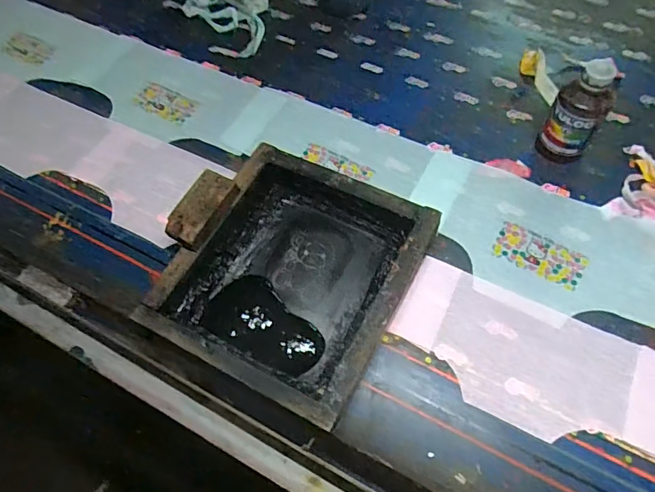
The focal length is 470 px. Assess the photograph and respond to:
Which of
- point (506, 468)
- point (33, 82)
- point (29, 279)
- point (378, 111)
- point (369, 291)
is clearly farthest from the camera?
point (33, 82)

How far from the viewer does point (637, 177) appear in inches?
23.22

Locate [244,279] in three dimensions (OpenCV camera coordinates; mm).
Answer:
(-99, 40, 558)

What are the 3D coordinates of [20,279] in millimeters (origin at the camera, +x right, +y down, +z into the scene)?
(-386, 42, 593)

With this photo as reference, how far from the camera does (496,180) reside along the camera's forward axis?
597mm

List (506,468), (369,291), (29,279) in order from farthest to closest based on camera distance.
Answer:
(29,279), (369,291), (506,468)

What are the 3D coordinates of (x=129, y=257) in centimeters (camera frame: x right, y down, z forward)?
(-24.6, 1.4, 58.6)

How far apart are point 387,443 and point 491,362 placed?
0.14 m

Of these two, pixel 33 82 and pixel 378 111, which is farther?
pixel 33 82

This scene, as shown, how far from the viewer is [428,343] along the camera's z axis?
0.51 meters

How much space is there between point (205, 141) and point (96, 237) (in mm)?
198

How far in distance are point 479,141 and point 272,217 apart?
29.8cm

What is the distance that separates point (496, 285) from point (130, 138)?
538 mm

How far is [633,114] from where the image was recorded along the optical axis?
2.141ft

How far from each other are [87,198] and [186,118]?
0.18 m

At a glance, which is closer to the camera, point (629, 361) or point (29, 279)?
point (629, 361)

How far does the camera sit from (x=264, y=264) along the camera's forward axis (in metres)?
0.57

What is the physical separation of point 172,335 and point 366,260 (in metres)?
0.23

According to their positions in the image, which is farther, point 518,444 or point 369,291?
point 369,291

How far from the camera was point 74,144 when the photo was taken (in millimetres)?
688

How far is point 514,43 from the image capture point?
0.73 metres

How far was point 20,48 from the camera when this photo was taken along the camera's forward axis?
0.82 m

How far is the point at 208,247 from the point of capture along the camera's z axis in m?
0.56
